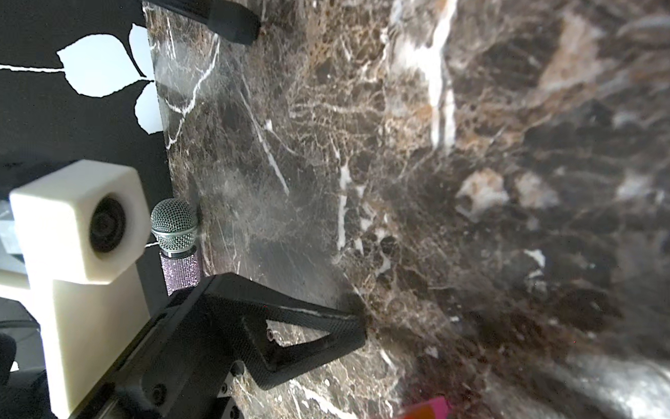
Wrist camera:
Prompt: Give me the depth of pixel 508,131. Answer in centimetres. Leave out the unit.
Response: 9.6

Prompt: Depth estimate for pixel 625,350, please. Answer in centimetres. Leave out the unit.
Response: 7.9

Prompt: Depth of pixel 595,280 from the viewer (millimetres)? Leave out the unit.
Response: 83

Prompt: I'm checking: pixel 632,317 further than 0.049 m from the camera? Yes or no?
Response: yes

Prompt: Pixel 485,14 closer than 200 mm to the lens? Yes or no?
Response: yes

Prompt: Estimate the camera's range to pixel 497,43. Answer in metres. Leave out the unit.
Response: 0.096

